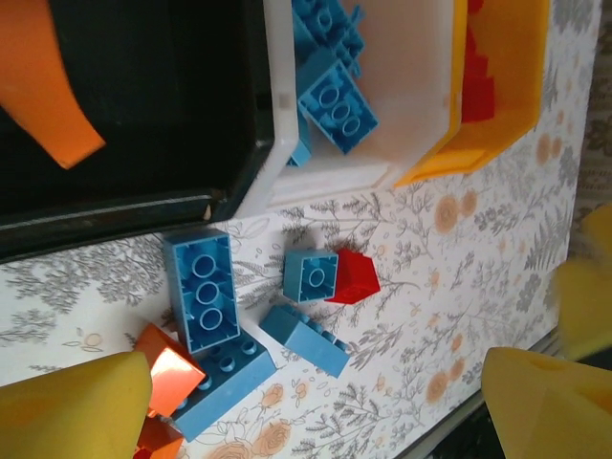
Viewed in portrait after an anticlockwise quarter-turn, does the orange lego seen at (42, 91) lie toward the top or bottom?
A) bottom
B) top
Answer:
A
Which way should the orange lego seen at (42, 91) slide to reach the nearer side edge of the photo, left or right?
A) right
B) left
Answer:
B
